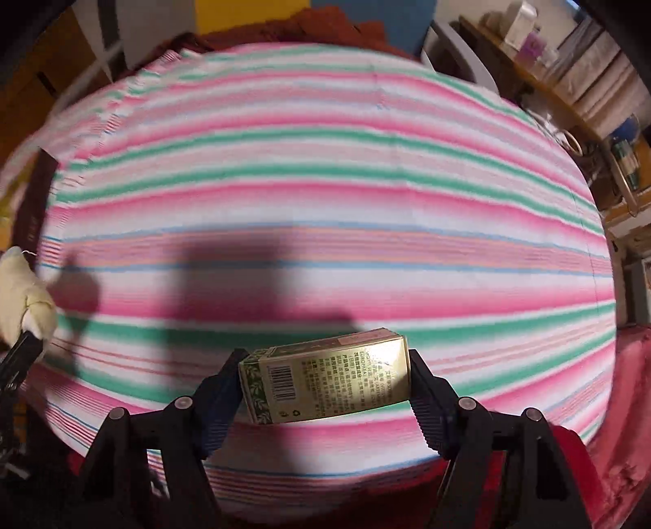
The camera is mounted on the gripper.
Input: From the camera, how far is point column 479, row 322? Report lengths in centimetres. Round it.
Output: 18
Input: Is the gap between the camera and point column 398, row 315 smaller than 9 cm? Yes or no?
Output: no
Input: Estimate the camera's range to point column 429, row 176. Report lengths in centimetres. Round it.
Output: 20
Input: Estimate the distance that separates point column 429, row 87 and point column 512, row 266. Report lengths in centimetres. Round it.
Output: 25
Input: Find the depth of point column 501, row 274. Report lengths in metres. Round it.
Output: 0.19
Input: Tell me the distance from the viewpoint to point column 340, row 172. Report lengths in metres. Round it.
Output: 0.20
